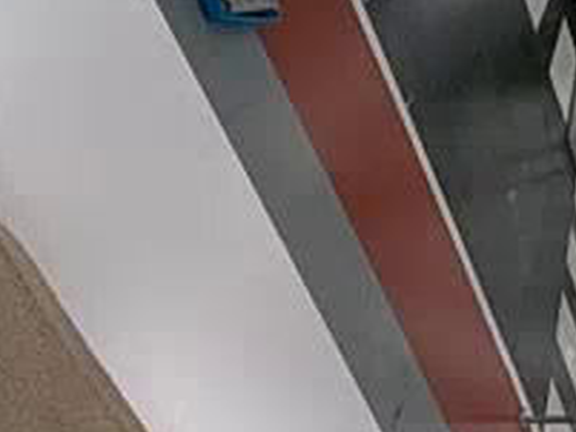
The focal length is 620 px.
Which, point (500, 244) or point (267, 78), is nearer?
point (267, 78)

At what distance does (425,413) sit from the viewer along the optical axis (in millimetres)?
2488

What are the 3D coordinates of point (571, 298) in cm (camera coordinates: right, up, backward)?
(209.7, -63.3, -488.7)

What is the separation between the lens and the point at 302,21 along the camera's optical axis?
7.852 feet

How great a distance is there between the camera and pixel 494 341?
3.300m

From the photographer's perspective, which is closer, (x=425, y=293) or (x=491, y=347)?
(x=425, y=293)

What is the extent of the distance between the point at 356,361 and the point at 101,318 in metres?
1.923

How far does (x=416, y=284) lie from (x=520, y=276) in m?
1.521

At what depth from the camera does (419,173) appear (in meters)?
2.999

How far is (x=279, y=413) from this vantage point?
1.350 feet

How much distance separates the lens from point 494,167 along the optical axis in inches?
157.49

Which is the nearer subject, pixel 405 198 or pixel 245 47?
pixel 245 47

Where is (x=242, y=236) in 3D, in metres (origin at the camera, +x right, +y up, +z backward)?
(-0.032, -0.014, -0.418)

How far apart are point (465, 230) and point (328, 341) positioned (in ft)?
9.797

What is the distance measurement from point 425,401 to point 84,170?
7.920 ft

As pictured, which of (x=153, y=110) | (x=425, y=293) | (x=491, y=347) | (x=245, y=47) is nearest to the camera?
(x=153, y=110)

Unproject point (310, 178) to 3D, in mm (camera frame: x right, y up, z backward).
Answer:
(71, 125, -2180)

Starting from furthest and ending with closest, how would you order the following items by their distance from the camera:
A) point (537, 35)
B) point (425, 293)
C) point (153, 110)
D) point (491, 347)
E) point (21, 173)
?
point (537, 35) → point (491, 347) → point (425, 293) → point (153, 110) → point (21, 173)

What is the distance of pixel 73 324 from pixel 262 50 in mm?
1921

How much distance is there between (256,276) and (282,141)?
168.6 centimetres

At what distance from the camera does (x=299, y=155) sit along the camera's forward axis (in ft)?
7.075

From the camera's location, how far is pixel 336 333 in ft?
6.853

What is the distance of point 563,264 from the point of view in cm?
492.6
